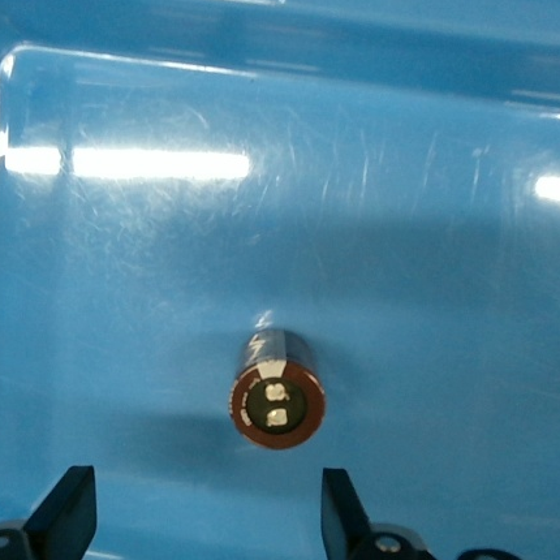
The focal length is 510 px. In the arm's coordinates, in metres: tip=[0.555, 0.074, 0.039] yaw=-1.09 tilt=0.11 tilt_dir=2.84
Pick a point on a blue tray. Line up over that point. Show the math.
Blue tray: at (125, 185)
Spot straight below the gripper: (222, 447)
Error right in the image ≈ -0.034 m
Error up in the image ≈ 0.106 m
Image right, in the arm's axes = (cos(yaw), sin(yaw)) = (cos(-1.09), sin(-1.09)) = (0.462, -0.887)
Image up, in the arm's axes = (-sin(yaw), cos(yaw)) = (0.887, 0.462)
Move = error right · image right + error up · image up = -0.034 · (0.462, -0.887) + 0.106 · (0.887, 0.462) = (0.078, 0.079) m
Target = tip + move = (0.555, 0.074) + (0.078, 0.079) = (0.633, 0.153) m
Length of the move = √(0.078² + 0.079²) = 0.111 m
Lined up before moving (within 0.02 m)? 0.111 ≥ 0.02, so no
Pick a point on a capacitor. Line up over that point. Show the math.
Capacitor: at (276, 401)
Spot straight below the gripper: (222, 447)
Error right in the image ≈ 0.023 m
Error up in the image ≈ 0.035 m
Image right, in the arm's axes = (cos(yaw), sin(yaw)) = (cos(-1.09), sin(-1.09)) = (0.462, -0.887)
Image up, in the arm's axes = (-sin(yaw), cos(yaw)) = (0.887, 0.462)
Move = error right · image right + error up · image up = 0.023 · (0.462, -0.887) + 0.035 · (0.887, 0.462) = (0.042, -0.004) m
Target = tip + move = (0.555, 0.074) + (0.042, -0.004) = (0.597, 0.070) m
Length of the move = √(0.042² + (-0.004)²) = 0.042 m
Lined up before moving (within 0.02 m)? 0.042 ≥ 0.02, so no
